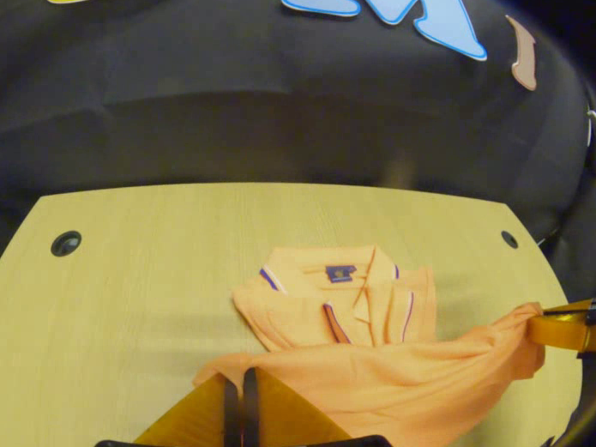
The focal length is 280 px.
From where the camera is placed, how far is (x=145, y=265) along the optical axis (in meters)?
0.33

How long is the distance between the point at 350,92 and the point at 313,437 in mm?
502

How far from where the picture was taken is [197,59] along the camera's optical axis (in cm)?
34.2

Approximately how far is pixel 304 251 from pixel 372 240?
13.2 cm

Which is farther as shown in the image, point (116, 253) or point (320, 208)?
point (320, 208)

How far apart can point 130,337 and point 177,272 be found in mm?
120

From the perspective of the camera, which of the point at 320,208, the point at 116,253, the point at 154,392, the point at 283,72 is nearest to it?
the point at 154,392

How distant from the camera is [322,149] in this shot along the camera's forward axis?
494 millimetres

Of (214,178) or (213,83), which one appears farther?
(214,178)

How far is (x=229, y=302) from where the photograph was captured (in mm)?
307

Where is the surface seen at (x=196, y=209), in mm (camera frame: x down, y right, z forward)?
(-29, -169, 440)

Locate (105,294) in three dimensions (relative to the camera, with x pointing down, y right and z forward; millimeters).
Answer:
(101, -247, 279)

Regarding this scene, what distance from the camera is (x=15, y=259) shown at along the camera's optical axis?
27.6 centimetres

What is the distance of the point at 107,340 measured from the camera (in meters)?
0.23

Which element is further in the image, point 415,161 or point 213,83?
point 415,161

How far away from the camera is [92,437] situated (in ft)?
0.42

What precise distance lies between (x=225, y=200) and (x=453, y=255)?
430 millimetres

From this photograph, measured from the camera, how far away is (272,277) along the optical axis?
13.40 inches

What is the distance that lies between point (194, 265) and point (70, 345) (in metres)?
0.21

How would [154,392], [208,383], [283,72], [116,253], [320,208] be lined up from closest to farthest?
1. [208,383]
2. [154,392]
3. [116,253]
4. [283,72]
5. [320,208]

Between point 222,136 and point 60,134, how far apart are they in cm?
31.8

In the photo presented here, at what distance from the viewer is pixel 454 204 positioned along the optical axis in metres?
0.59

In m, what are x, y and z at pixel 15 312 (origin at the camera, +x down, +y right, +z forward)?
(0.133, -0.395, 0.210)
